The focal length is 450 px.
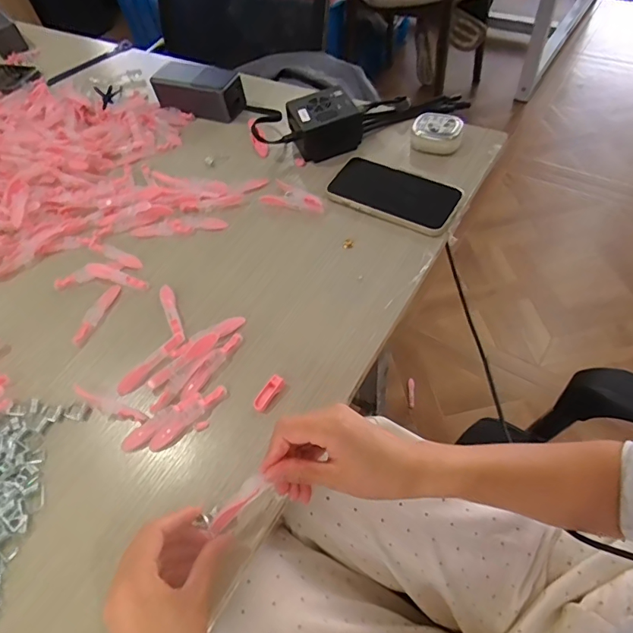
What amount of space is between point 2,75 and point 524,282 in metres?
1.369

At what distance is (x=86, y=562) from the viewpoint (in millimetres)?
353

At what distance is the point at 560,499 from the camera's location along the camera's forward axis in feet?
1.173

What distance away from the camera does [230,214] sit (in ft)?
1.751

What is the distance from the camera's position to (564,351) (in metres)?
1.197

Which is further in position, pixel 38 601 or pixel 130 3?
pixel 130 3

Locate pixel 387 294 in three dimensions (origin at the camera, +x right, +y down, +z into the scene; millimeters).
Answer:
(71, -22, 459)

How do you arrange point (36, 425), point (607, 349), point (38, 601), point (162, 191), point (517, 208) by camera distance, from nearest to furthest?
point (38, 601) < point (36, 425) < point (162, 191) < point (607, 349) < point (517, 208)

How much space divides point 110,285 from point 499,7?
2.454 meters

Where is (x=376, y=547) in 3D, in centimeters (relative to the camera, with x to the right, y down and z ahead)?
(5.2, 20.4, 40.2)

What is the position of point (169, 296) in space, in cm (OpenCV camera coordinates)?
(-15.4, -2.1, 47.2)

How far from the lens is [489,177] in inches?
60.72

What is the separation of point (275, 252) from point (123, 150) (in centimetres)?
29.3

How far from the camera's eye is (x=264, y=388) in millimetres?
403

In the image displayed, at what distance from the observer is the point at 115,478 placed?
0.387 meters

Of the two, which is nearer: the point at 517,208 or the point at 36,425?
the point at 36,425

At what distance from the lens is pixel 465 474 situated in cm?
34.2

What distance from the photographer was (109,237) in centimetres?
52.8

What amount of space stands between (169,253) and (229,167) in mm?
157

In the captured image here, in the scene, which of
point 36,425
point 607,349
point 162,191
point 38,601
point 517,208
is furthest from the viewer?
point 517,208

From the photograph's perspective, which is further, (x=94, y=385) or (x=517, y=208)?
(x=517, y=208)

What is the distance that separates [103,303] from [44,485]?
7.26 inches

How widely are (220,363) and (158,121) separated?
411 millimetres
